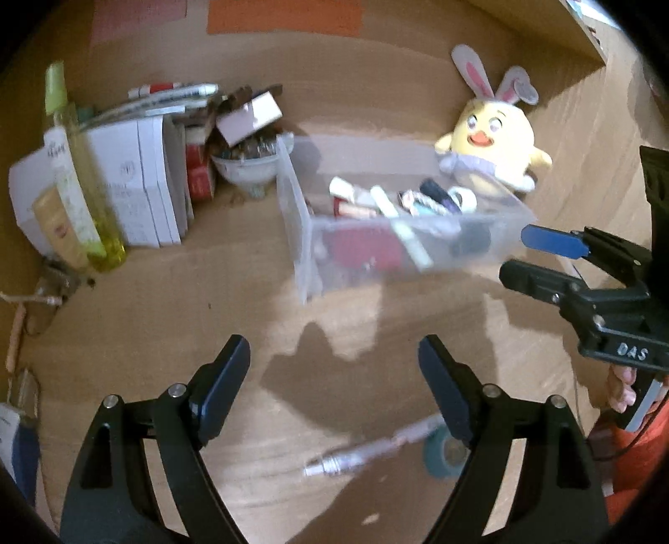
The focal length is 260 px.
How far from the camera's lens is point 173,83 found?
0.219m

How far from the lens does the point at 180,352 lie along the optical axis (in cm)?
15.6

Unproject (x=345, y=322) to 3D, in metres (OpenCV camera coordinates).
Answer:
(0.009, 0.040, 0.193)

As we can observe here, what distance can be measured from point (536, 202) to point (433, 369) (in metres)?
0.459

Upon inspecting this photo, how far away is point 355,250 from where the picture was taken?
17.6cm

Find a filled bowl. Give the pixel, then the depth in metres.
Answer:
(245,168), 0.258 metres

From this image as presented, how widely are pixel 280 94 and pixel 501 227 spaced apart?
0.320m

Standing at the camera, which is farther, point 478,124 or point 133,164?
point 478,124

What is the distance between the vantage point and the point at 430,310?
0.690 ft

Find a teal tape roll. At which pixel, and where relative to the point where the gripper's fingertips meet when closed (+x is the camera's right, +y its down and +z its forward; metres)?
(443, 456), offset (0.064, 0.075, -0.018)

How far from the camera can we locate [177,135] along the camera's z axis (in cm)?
18.5

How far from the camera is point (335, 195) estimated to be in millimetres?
294

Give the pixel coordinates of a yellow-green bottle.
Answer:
(80, 184)

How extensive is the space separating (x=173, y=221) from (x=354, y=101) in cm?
30.6

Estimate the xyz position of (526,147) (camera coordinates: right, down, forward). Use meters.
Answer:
(0.305, -0.195, 0.288)

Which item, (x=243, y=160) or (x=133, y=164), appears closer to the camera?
(x=133, y=164)

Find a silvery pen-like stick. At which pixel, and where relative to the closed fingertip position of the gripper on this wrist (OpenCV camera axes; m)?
[367, 452], offset (0.019, 0.069, -0.010)

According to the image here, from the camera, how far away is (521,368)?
0.173m

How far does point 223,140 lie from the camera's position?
255 mm

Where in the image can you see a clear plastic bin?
(301, 234)

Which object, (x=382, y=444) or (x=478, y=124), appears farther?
(x=478, y=124)

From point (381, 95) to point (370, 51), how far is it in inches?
3.04
